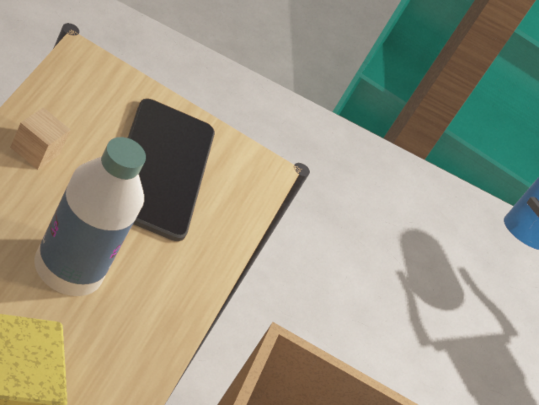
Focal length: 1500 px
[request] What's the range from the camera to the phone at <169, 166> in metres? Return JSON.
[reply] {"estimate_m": 1.29}
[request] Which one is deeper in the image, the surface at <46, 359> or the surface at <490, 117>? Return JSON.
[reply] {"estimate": "surface at <490, 117>"}
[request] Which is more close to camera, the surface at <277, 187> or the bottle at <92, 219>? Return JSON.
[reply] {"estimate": "bottle at <92, 219>"}
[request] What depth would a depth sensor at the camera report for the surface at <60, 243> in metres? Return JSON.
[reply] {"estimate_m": 1.13}
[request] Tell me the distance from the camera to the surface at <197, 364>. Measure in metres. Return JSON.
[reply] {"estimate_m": 1.71}
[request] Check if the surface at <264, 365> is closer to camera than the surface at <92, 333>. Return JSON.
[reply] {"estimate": false}
